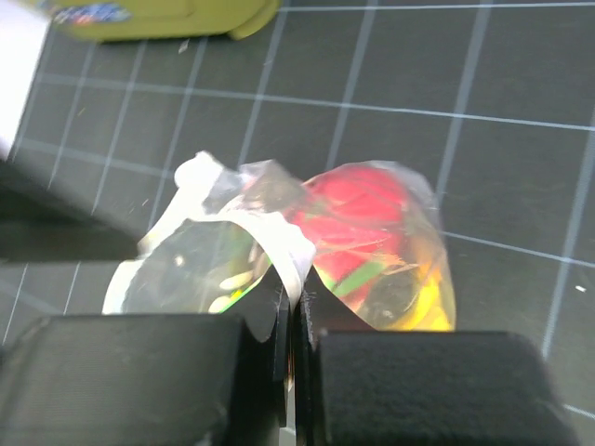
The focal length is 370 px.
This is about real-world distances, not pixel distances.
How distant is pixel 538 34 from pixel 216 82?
0.33 m

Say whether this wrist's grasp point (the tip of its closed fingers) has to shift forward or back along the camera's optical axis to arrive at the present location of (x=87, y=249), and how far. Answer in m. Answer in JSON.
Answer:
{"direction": "forward", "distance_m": 0.027}

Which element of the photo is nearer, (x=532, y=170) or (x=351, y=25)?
(x=532, y=170)

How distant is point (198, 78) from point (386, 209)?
292 mm

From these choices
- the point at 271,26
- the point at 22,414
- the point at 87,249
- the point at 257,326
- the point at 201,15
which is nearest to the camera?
the point at 22,414

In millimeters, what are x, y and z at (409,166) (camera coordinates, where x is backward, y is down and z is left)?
(-338, -52, -103)

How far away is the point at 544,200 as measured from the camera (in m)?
0.29

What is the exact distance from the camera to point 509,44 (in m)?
0.32

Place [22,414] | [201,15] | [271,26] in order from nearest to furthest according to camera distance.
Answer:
[22,414]
[201,15]
[271,26]

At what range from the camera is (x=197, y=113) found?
0.44m

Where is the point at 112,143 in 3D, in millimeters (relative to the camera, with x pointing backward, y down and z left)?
(-490, -107, 252)

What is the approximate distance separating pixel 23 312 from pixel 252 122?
1.401 feet

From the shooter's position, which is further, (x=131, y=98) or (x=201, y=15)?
(x=131, y=98)

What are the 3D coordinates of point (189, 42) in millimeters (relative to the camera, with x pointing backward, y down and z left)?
(-463, -231, 141)

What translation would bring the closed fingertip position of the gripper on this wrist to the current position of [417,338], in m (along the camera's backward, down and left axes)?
(0.116, -0.007, -0.014)

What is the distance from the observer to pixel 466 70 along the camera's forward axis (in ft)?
1.09

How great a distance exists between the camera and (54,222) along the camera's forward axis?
0.526ft

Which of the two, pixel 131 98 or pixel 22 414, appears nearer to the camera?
pixel 22 414

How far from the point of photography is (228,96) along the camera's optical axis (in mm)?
428

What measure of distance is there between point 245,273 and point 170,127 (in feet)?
1.07

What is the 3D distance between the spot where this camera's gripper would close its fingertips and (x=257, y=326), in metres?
0.07

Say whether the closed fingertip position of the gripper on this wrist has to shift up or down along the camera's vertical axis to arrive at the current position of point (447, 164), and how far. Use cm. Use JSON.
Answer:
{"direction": "up", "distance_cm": 7.0}

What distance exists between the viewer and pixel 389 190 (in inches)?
12.91

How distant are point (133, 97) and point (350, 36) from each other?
0.30 meters

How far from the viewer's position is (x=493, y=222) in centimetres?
30.5

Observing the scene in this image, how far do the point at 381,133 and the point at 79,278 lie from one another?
0.42 m

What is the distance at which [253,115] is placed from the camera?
0.41 m
